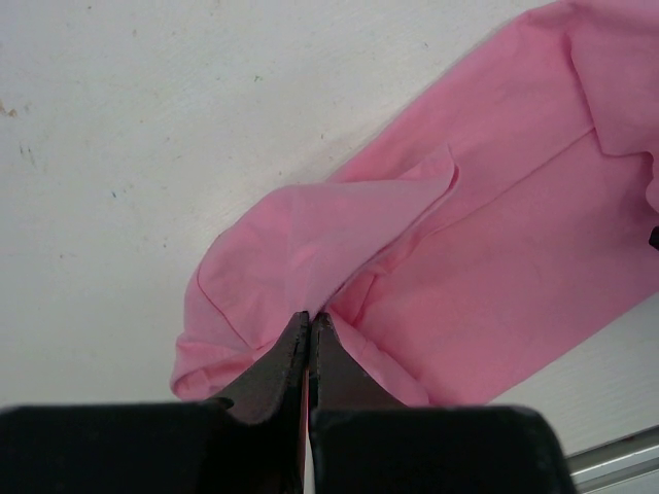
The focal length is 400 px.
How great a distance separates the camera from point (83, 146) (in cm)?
34.3

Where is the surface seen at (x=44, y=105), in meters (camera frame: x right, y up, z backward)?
(-0.253, 0.126, -0.344)

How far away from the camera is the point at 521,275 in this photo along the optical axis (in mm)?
302

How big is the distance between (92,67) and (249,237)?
0.203 m

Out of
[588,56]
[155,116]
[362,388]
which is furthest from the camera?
[155,116]

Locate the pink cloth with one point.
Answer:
(310, 278)

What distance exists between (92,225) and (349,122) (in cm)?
24.0

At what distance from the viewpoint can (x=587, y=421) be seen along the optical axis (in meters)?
0.305

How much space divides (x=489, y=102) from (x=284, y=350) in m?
0.266

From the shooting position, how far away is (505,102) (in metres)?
0.293

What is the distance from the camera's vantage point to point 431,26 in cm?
29.6

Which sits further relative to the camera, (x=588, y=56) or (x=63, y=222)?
(x=63, y=222)

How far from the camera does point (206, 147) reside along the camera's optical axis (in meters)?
0.327

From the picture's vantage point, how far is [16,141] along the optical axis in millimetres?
351

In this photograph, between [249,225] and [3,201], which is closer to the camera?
[249,225]

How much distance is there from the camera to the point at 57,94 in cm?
34.2

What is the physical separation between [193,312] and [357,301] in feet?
0.421

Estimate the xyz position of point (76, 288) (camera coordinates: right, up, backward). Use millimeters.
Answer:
(-232, -34, -356)
